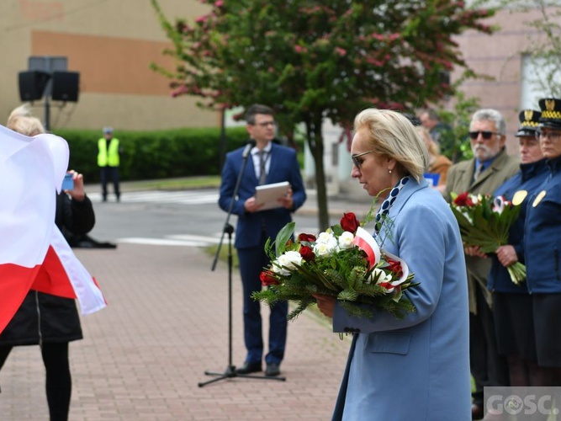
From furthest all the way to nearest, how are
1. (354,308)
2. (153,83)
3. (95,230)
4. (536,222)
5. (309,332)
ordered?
(153,83) → (95,230) → (309,332) → (536,222) → (354,308)

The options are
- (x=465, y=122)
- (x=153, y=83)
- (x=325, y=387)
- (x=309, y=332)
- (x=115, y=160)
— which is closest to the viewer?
(x=325, y=387)

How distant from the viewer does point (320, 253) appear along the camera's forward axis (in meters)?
3.84

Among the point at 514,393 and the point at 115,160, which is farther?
the point at 115,160

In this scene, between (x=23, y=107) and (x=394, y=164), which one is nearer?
(x=394, y=164)

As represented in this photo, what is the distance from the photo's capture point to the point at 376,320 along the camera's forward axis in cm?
378

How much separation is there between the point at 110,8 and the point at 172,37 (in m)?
24.2

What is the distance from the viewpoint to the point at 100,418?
23.5 feet

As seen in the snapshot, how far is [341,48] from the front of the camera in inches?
582

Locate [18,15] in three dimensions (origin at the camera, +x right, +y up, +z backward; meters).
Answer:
(-9.24, 6.86, -36.19)

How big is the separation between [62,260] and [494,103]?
1681cm

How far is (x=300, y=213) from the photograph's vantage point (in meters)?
26.7

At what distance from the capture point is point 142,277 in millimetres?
14738

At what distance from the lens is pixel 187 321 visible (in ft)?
36.8

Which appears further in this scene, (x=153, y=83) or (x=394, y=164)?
(x=153, y=83)

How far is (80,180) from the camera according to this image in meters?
5.97

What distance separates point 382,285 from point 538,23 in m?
8.69

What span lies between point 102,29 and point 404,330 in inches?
1447

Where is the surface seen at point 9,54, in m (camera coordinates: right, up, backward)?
(-9.49, 5.46, -36.01)

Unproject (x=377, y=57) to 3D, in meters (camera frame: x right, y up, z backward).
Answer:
(1.40, 2.21, -14.94)

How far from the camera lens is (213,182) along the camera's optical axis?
37611 mm

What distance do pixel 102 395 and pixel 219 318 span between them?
3572mm

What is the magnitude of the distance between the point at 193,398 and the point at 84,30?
107ft
